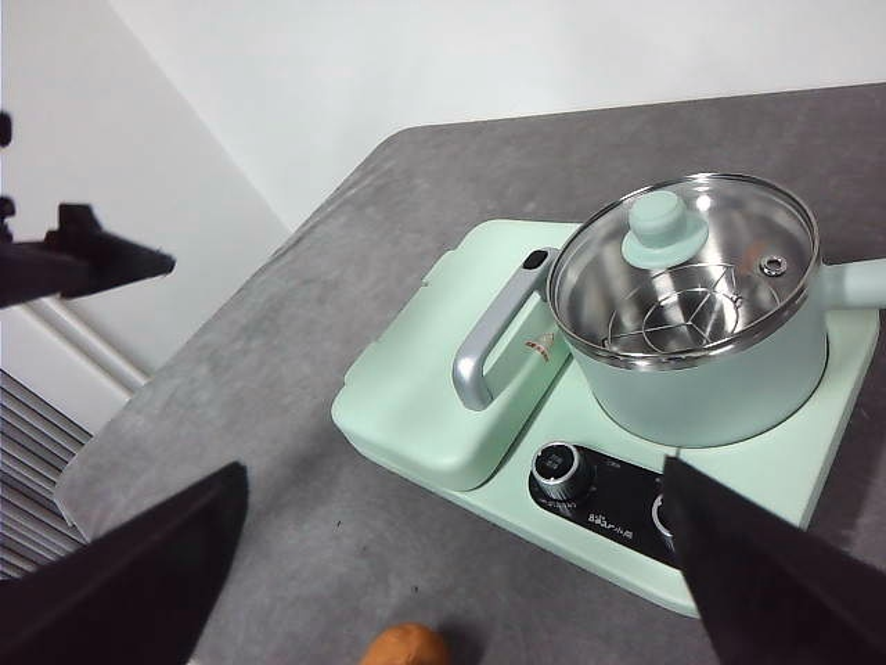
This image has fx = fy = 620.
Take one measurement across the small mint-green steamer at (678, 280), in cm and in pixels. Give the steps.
True span ≈ 17.3 cm
Edge pixels: (650, 439), (698, 175)
Apparent span = √((698 - 650)² + (439 - 175)²) = 268 px
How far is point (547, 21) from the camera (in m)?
0.78
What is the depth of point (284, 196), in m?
1.56
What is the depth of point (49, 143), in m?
1.26
